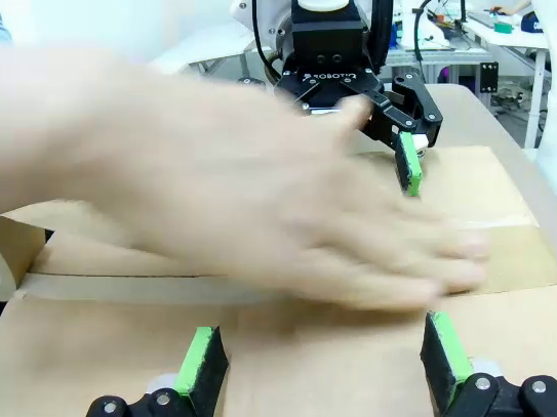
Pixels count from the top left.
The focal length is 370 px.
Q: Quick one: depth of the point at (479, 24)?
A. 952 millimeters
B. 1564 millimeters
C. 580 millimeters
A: B.
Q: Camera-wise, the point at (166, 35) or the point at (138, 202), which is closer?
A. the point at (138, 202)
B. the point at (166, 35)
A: A.
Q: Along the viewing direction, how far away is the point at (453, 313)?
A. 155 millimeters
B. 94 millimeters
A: A.
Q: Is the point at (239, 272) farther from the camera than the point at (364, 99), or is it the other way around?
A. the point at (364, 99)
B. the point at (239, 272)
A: A.
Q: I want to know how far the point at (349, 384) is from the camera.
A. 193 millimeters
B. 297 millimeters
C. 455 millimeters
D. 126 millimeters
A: D.
